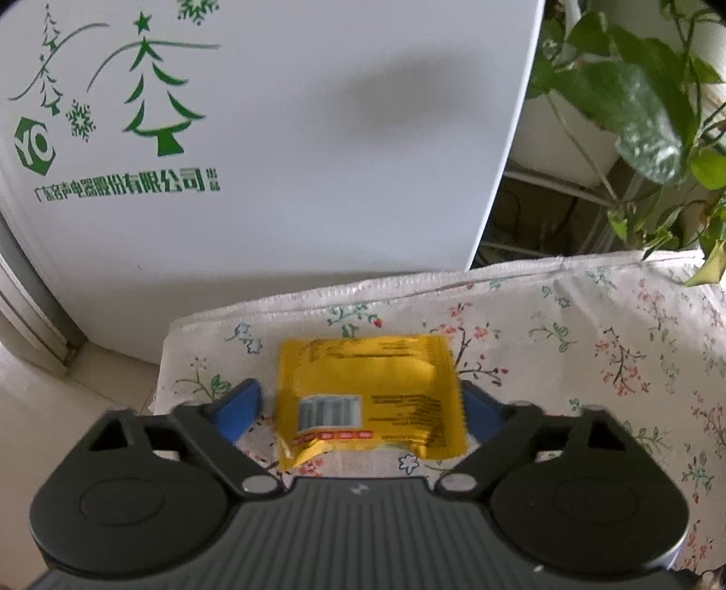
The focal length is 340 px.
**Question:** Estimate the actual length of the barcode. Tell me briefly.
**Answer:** I'd put the barcode at 2.6cm.

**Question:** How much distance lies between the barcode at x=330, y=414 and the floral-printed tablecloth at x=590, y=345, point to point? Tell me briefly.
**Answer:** About 16.3cm, straight-line.

